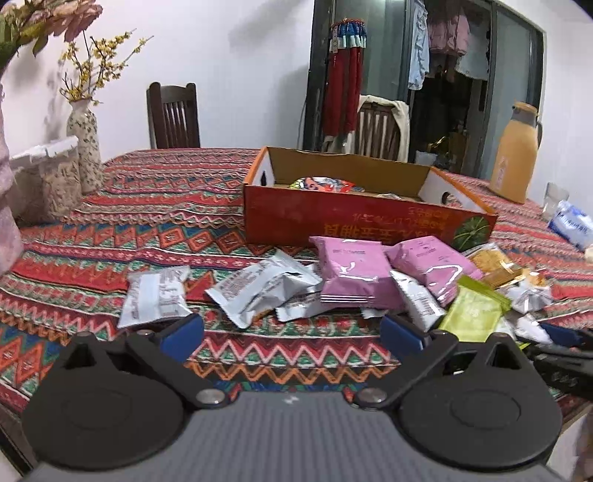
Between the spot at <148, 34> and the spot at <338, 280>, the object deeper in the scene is the spot at <148, 34>.
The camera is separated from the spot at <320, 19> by one thousand four hundred sixty-two millimetres.
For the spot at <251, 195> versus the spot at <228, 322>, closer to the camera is the spot at <228, 322>.
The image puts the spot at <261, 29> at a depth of one thousand five hundred twenty millimetres.
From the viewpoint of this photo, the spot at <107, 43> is three hundred two millimetres away.
